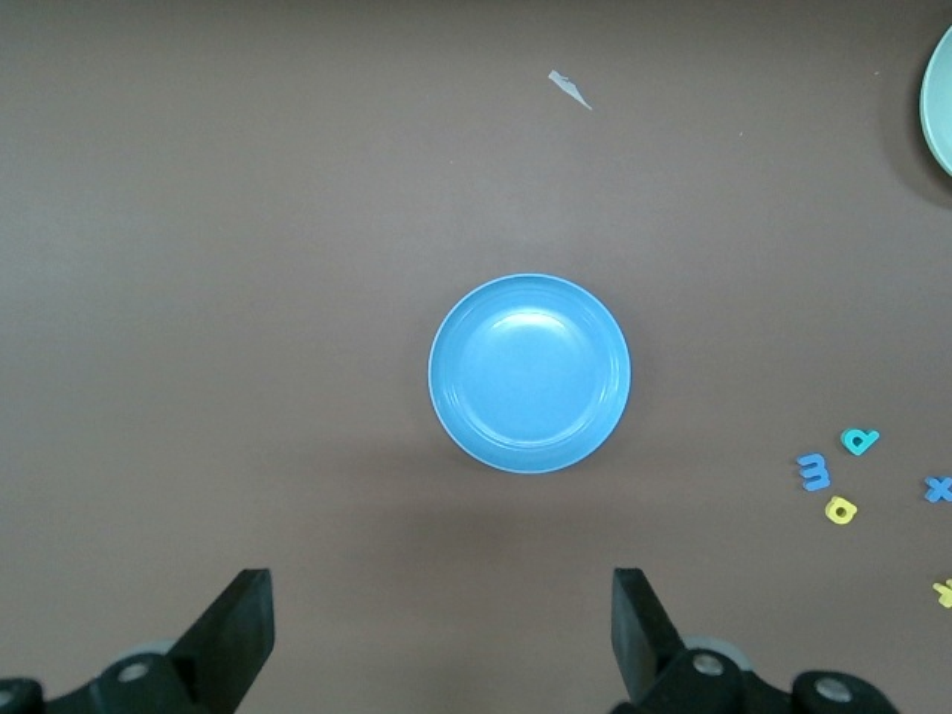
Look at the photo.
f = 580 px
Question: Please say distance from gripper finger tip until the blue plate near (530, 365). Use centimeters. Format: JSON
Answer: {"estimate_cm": 42.8}

